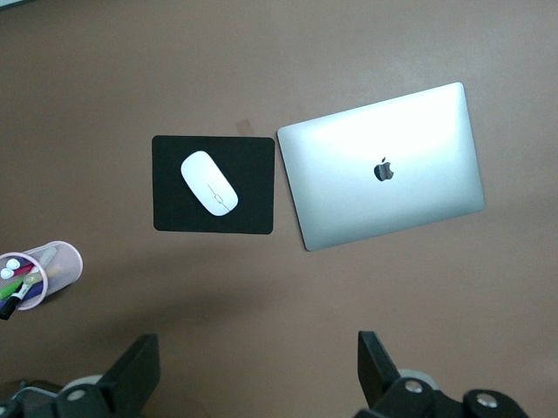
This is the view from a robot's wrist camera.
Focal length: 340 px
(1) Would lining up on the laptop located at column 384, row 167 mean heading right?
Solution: Yes.
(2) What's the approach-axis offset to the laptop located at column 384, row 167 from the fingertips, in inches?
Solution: 15.5 inches.
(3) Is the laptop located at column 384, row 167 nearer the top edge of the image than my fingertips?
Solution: Yes.
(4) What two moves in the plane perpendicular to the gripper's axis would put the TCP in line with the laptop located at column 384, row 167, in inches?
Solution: Right: 7.0 inches, then up: 4.0 inches.
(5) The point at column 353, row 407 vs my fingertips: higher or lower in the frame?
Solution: Lower.
